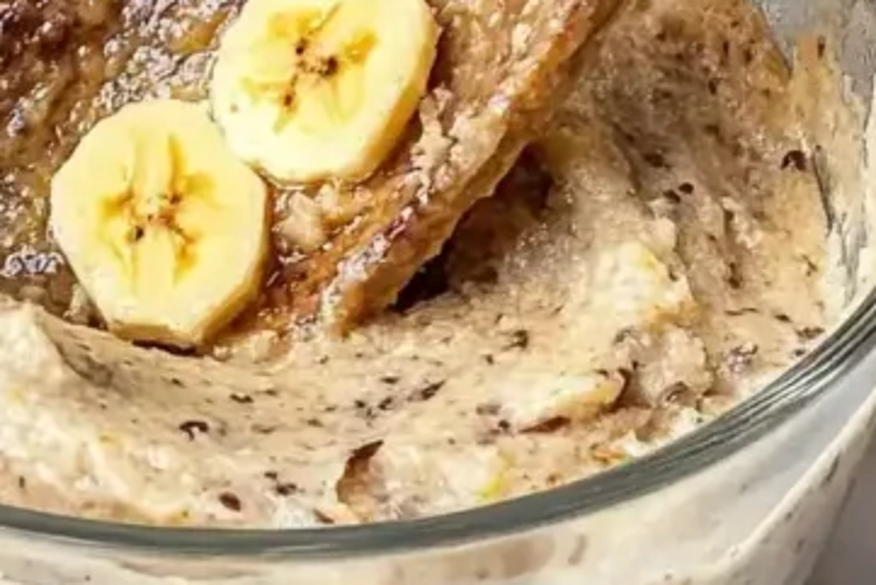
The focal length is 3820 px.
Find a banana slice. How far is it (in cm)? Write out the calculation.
Pixel: (161, 224)
Edge pixels: (124, 108), (202, 343)
Apparent size = √((202 - 124)² + (343 - 108)²) = 248 px
True size ≈ 2.5 cm
Depth = focal length × true size / apparent size = 3820 × 2.5 / 248 = 38.5 cm
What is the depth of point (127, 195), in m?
0.380
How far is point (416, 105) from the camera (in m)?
0.381
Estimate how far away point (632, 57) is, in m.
0.407
